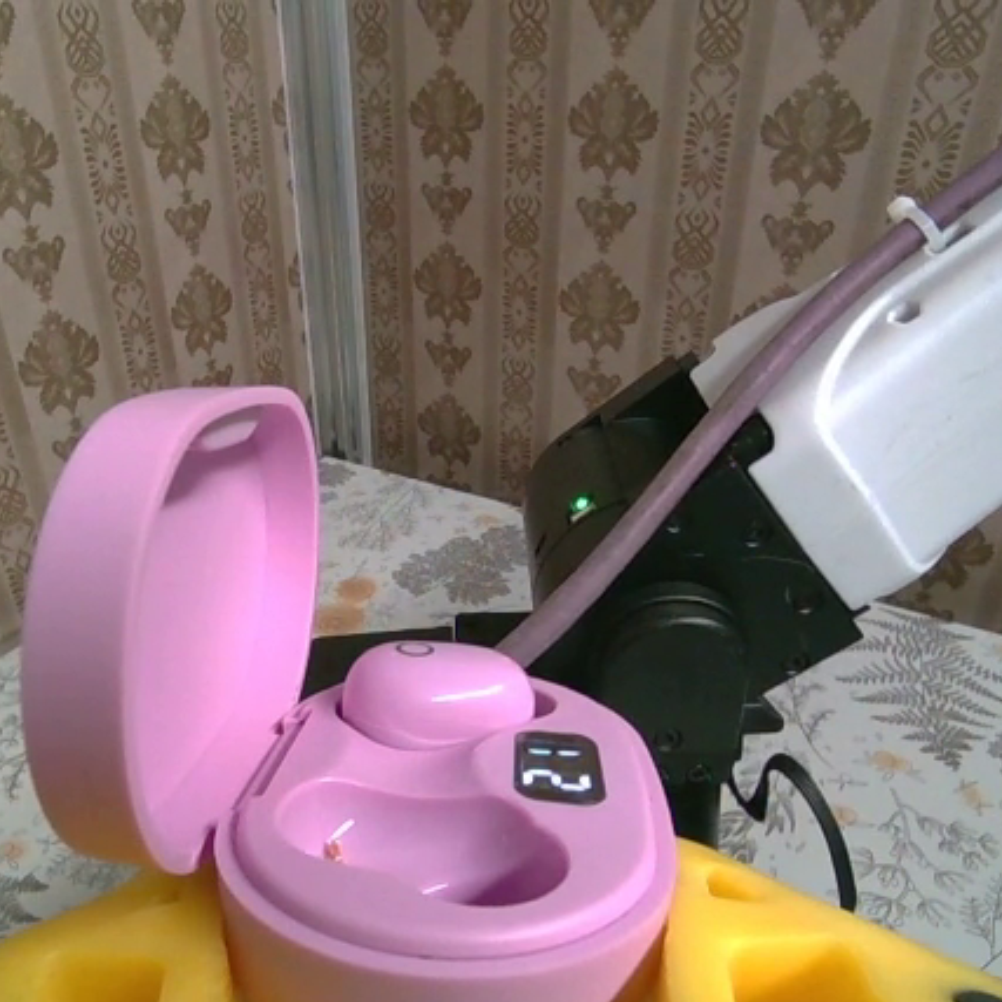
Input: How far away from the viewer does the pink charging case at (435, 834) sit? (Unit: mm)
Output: 82
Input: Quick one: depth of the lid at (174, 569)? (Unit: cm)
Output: 8.9
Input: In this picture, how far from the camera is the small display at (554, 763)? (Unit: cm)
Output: 8.8
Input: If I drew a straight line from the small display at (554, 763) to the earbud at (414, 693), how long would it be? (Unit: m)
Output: 0.016
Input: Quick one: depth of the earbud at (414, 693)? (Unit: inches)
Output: 3.7
